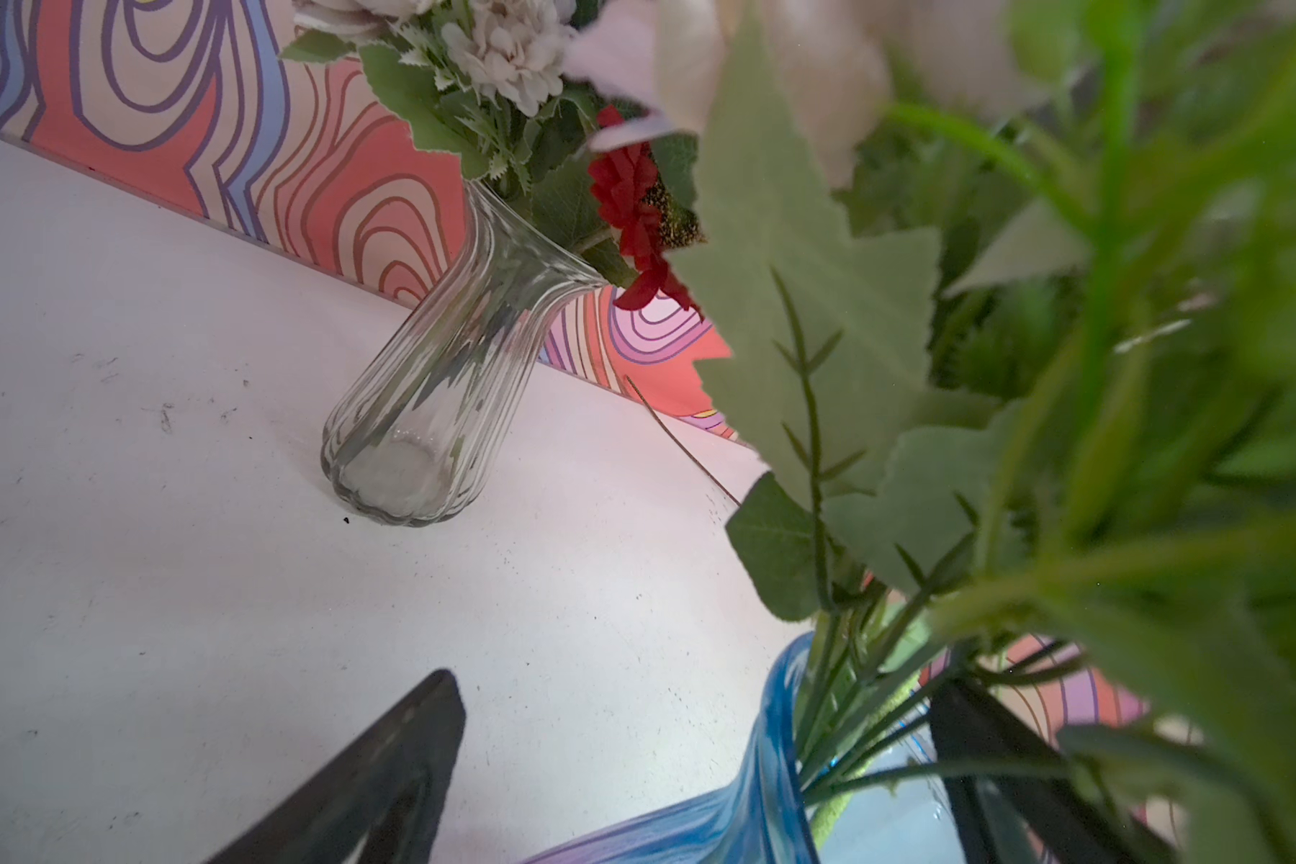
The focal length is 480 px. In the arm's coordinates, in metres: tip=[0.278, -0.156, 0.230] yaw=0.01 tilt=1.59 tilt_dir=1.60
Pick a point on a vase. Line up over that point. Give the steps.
Vase: at (415, 430)
Going straight down, the gripper lands at: (694, 698)
Offset right in the picture ~ -0.103 m
Offset up in the picture ~ 0.202 m
Picture right, in the arm's axes = (cos(yaw), sin(yaw)) = (cos(0.01), sin(0.01)) = (1.000, 0.010)
Picture up, in the arm's axes = (-sin(yaw), cos(yaw)) = (-0.010, 1.000)
Move = offset right * picture right + offset up * picture up = -0.103 * (1.000, 0.010) + 0.202 * (-0.010, 1.000) = (-0.105, 0.201) m
Target = tip + move = (0.278, -0.156) + (-0.105, 0.201) = (0.173, 0.045) m
Length of the move = sqrt((-0.105)**2 + 0.201**2) = 0.227 m
Already lined up (within 0.02 m)? 0.227 >= 0.02, so no
